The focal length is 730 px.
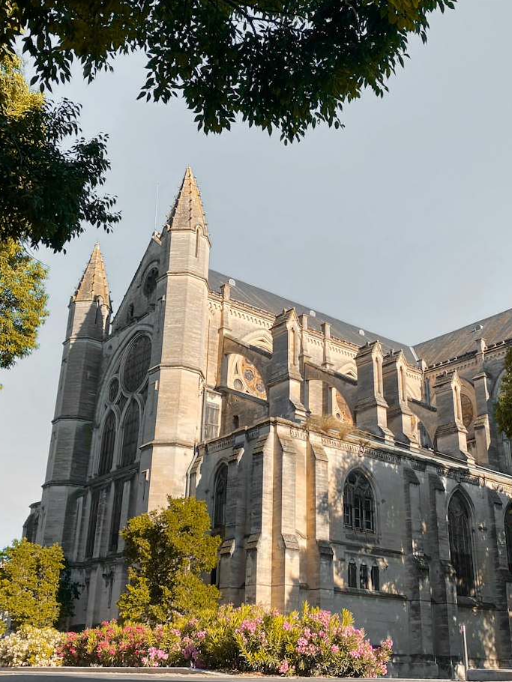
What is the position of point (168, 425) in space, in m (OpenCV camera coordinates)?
(-3.97, 3.83, 33.01)

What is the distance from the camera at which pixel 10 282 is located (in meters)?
15.5

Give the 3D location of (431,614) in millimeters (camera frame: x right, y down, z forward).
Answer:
(7281, 11379, 30002)

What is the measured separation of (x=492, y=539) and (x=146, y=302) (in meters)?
22.3

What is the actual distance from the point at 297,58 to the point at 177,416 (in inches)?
1092

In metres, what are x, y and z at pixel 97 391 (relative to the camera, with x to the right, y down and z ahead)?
(-9.36, 3.01, 43.25)

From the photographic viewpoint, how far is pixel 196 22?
642cm

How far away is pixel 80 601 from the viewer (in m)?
35.6

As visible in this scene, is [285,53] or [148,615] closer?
[285,53]

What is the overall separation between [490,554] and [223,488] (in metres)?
13.2

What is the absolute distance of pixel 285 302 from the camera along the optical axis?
50.2 m

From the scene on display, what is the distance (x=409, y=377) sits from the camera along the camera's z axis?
4672 centimetres

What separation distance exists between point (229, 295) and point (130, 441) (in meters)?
10.1

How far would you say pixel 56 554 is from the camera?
33.8 metres

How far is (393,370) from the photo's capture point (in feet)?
122

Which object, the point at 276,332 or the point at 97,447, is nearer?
the point at 276,332

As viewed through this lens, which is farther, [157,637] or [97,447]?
[97,447]

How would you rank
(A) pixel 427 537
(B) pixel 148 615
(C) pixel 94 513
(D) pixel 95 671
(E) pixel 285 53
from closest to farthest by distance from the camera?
1. (E) pixel 285 53
2. (D) pixel 95 671
3. (B) pixel 148 615
4. (A) pixel 427 537
5. (C) pixel 94 513

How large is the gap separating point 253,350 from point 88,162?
96.8 ft

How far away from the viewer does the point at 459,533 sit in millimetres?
33613

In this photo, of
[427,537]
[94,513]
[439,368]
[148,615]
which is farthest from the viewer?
[439,368]

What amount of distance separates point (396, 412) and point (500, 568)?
28.1ft

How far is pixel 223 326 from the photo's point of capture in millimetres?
39674
